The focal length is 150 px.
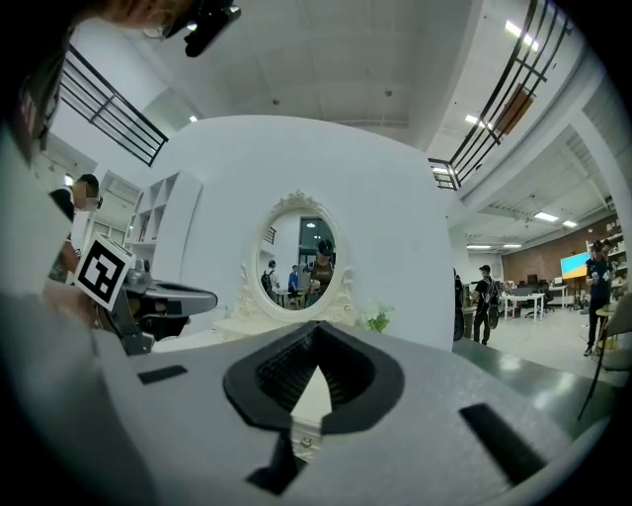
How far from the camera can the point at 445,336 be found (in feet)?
1.910

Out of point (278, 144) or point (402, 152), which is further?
point (278, 144)

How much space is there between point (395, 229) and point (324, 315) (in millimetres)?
585

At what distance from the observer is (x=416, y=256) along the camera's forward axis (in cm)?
70.6

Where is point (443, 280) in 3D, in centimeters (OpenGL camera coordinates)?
(68.6, -17.4, -65.9)

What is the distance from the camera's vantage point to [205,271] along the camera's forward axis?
2.873 feet

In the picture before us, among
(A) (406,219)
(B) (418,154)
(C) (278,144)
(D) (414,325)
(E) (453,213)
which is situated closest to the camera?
(D) (414,325)

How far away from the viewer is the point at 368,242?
75.3 cm

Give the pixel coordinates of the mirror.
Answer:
(300, 253)

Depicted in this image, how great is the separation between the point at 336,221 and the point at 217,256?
0.804 meters

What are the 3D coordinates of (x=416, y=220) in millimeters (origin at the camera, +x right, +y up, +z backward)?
(561, 158, -754)

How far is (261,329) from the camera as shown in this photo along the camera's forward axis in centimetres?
65.4

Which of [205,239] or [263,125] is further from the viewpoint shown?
[263,125]

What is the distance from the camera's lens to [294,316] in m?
0.698

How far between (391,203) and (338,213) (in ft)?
1.063

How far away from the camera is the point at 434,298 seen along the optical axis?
0.641 metres

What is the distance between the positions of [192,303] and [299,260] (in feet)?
2.156

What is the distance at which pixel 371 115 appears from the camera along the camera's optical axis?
3536 millimetres
